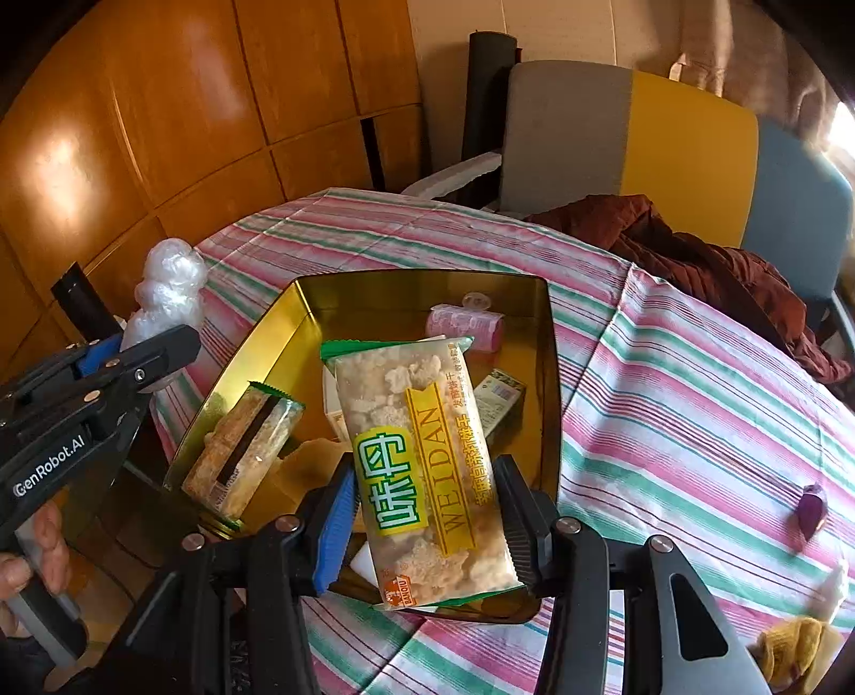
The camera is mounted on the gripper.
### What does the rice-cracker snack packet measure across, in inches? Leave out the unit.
1.7

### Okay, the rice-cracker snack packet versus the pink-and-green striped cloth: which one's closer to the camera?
rice-cracker snack packet

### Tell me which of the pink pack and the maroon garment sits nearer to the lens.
pink pack

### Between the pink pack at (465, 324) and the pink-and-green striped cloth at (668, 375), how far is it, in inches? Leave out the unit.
8.1

